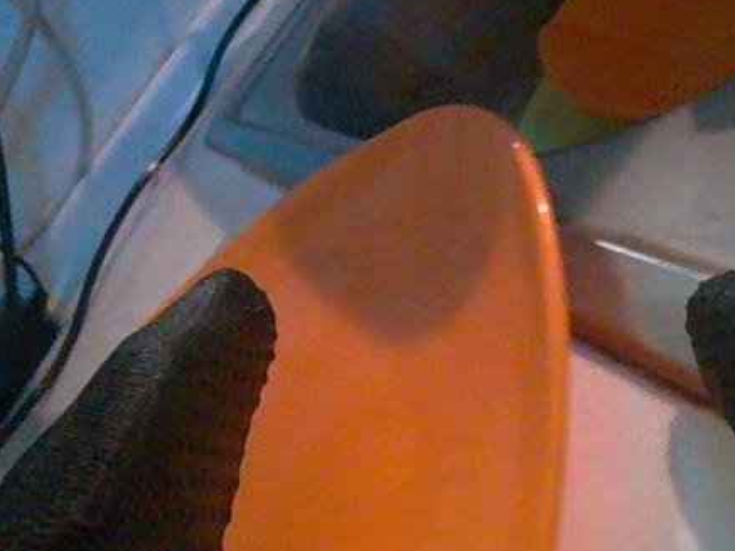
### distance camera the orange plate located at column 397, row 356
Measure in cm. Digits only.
16.7

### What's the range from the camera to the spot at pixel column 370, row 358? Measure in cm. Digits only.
17.7

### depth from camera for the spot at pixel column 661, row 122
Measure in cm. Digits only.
15.3

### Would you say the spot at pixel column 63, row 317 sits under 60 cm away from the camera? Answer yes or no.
Yes.

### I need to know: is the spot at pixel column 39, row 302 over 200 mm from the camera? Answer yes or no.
Yes.

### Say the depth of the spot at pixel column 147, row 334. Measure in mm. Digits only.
85

